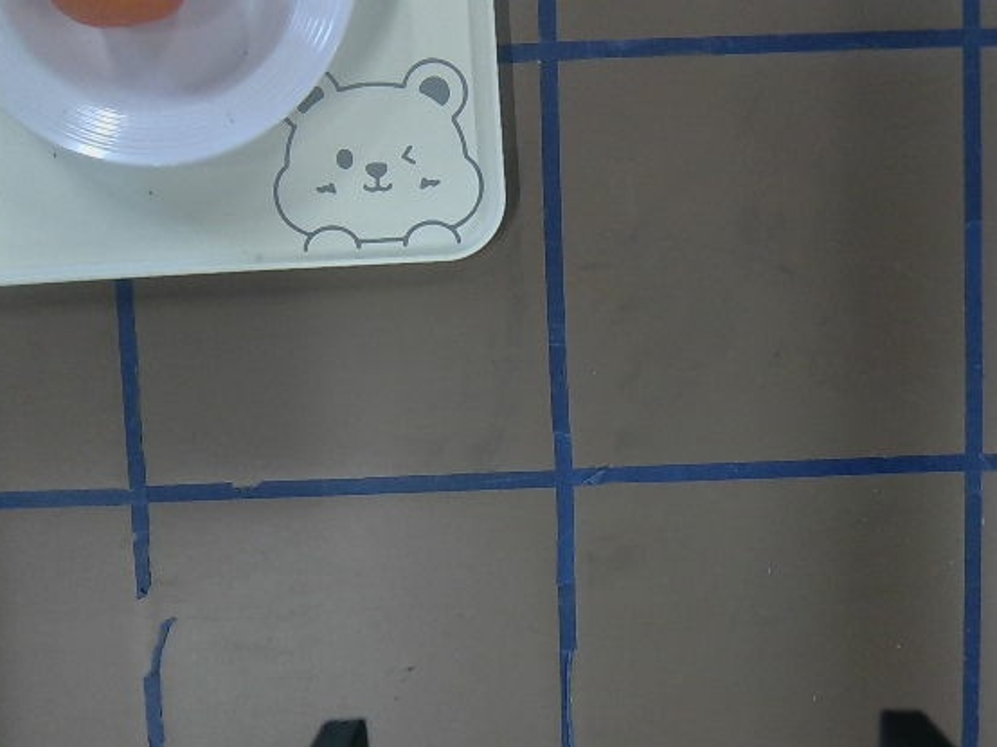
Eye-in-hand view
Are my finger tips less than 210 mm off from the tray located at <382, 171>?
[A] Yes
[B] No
B

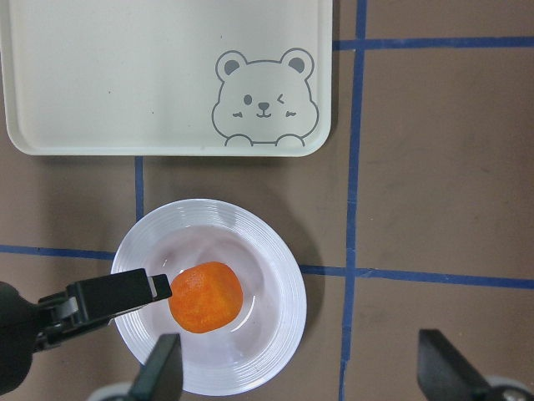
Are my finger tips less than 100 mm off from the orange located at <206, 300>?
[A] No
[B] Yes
A

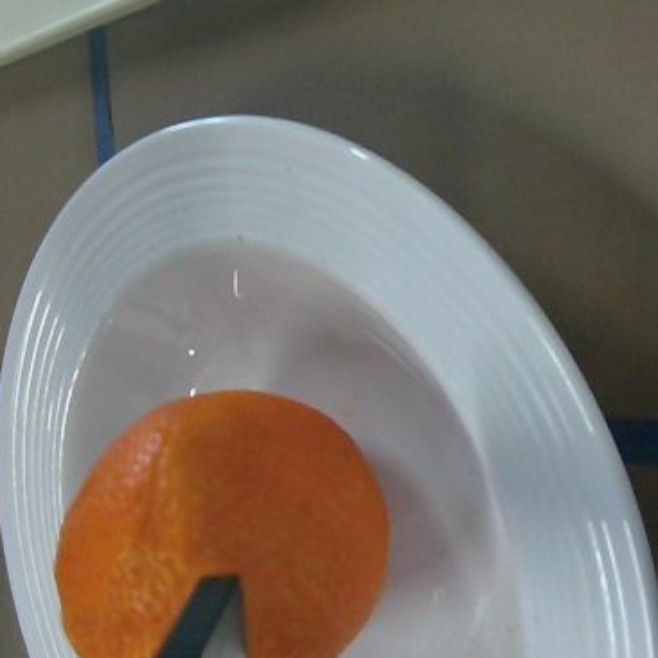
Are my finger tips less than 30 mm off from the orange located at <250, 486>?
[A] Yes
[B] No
B

